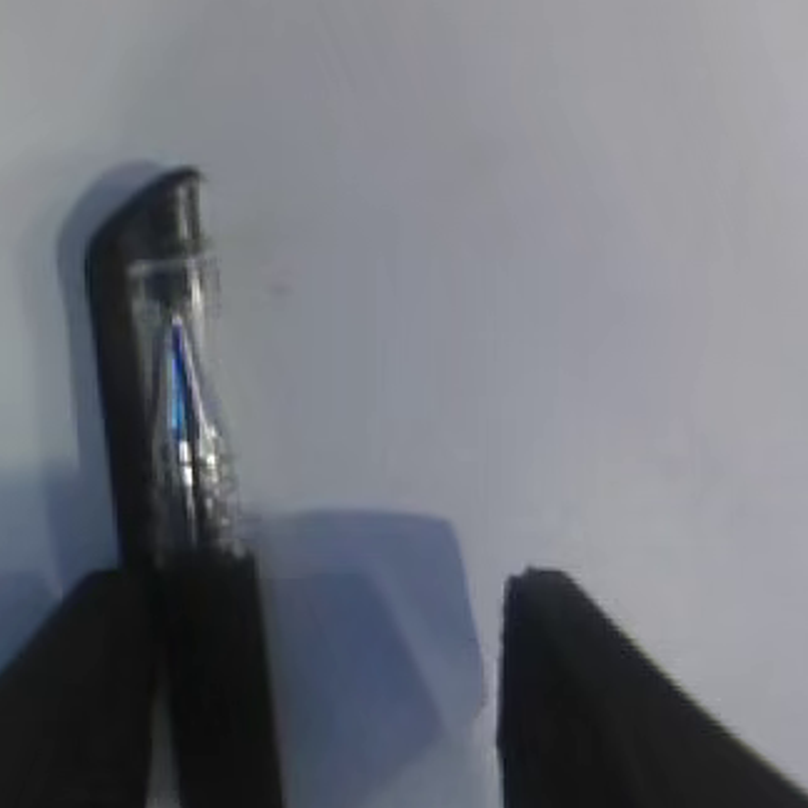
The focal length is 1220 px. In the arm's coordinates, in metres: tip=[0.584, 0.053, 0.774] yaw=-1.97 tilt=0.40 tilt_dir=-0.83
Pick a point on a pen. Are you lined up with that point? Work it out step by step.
Pen: pixel (190, 532)
Going straight down, the gripper lands at: (320, 652)
Error right in the picture ≈ -0.013 m
Error up in the picture ≈ 0.014 m
Picture right, in the arm's axes = (cos(yaw), sin(yaw)) = (cos(-1.97), sin(-1.97)) = (-0.389, -0.921)
Picture up, in the arm's axes = (-sin(yaw), cos(yaw)) = (0.921, -0.389)
Move = error right · picture right + error up · picture up = -0.013 · (-0.389, -0.921) + 0.014 · (0.921, -0.389) = (0.018, 0.007) m
Goal = tip + move = (0.584, 0.053) + (0.018, 0.007) = (0.602, 0.060) m
Length of the move = √(0.018² + 0.007²) = 0.019 m
Lined up (within 0.02 m)? 0.019 < 0.02, so yes
